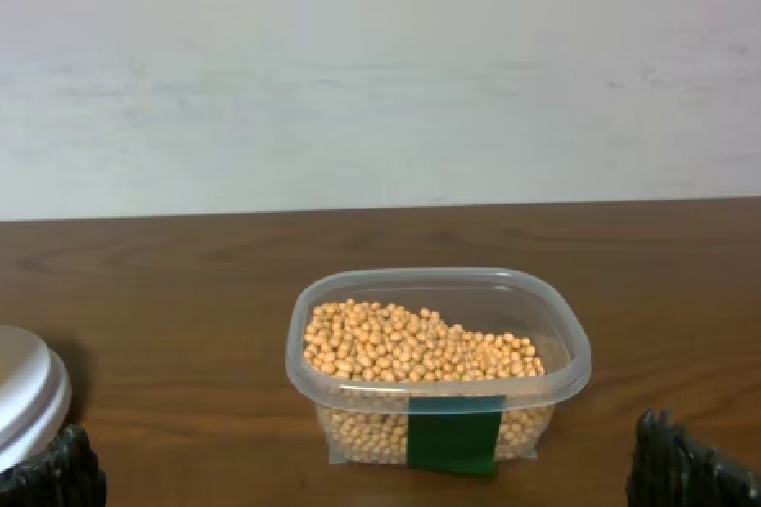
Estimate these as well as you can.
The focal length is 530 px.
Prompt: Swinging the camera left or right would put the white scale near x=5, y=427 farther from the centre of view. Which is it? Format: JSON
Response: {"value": "right"}

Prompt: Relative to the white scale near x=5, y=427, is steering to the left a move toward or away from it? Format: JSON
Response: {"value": "toward"}

